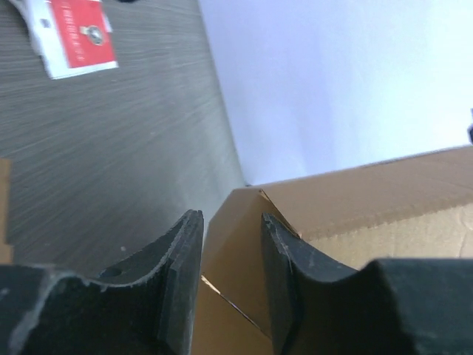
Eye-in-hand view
Counting everything to the gripper's left as seen by the camera, is the red card at (84, 36) one of the things counted?
A: no
B: yes
B: yes
Suppose the image were accidentally flipped left-to-right. On which side of centre would the red card at (84, 36) then be, right or left?
A: right
B: left
A: right
